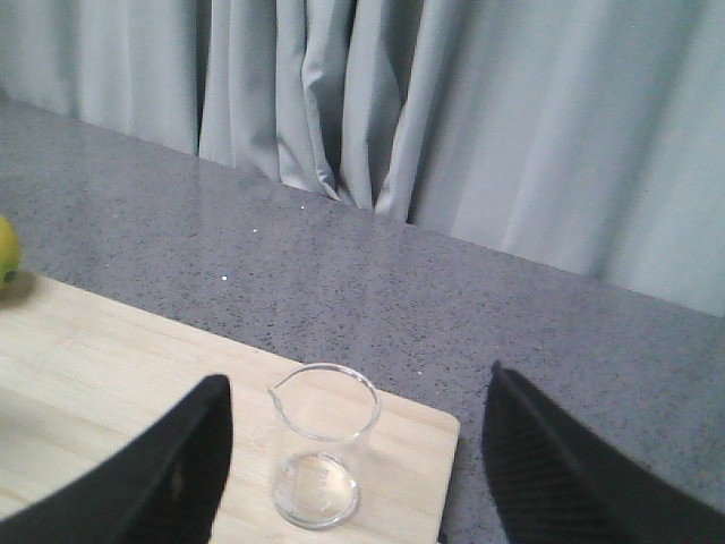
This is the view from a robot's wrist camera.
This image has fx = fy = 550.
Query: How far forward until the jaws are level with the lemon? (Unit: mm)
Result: ~237 millimetres
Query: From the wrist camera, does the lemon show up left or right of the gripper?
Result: left
